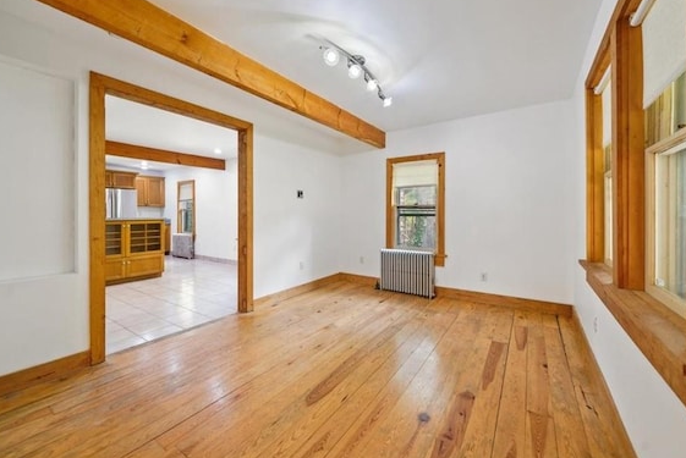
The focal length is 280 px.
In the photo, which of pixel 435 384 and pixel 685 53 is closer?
pixel 685 53

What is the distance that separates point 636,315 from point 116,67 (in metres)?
3.62

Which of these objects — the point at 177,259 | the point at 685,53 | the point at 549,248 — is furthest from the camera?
the point at 177,259

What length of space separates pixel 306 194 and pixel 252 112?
155 centimetres

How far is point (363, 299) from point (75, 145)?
330cm

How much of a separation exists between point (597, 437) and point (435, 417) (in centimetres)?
82

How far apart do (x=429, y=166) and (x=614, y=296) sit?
3.05 m

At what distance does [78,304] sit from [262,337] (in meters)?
1.40

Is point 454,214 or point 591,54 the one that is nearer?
point 591,54

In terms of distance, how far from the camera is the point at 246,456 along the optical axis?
4.71ft

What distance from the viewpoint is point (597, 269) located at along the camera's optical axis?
78.2 inches

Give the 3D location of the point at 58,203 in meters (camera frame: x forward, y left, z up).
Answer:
(2.19, 2.07, 0.19)

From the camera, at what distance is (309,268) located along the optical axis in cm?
462

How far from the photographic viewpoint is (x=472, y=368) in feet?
7.03

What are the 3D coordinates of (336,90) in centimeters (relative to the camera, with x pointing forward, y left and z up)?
(296, 5, 146)

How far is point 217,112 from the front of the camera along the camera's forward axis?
3110mm

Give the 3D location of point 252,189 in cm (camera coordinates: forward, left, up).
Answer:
(362, 112, 50)

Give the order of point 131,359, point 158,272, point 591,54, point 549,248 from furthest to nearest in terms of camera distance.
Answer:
point 158,272 → point 549,248 → point 131,359 → point 591,54

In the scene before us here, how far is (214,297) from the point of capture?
13.9 feet

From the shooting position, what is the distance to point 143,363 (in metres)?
2.34

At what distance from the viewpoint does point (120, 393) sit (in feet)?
6.44

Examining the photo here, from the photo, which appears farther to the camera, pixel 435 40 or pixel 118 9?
pixel 435 40

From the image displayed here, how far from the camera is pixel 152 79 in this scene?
249 centimetres
